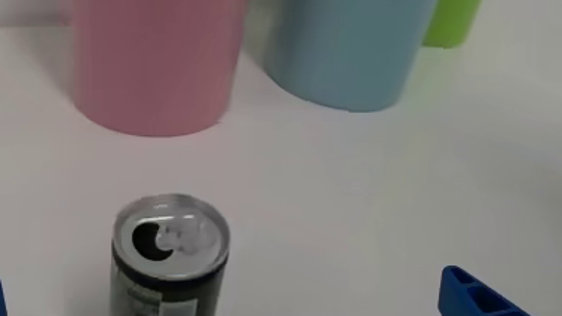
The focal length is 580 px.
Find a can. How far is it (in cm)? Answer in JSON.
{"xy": [166, 267], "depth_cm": 24.5}
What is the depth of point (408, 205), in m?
0.466
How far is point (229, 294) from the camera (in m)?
0.364
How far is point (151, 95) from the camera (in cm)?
47.9
